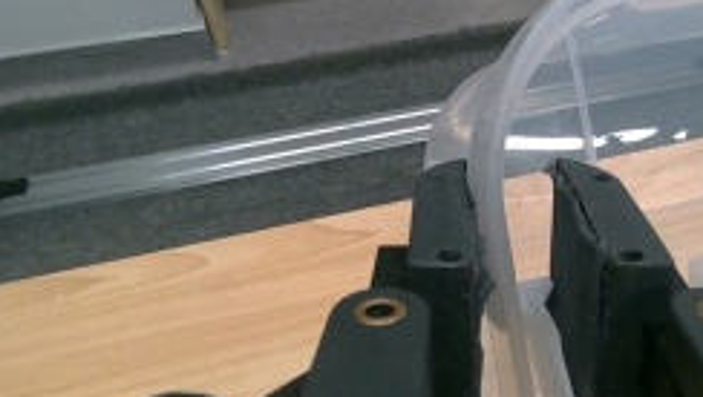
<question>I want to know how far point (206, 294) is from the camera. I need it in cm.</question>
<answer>32 cm.</answer>
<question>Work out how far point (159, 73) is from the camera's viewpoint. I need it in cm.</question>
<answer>134 cm.</answer>
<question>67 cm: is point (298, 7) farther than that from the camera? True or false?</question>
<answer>True.</answer>
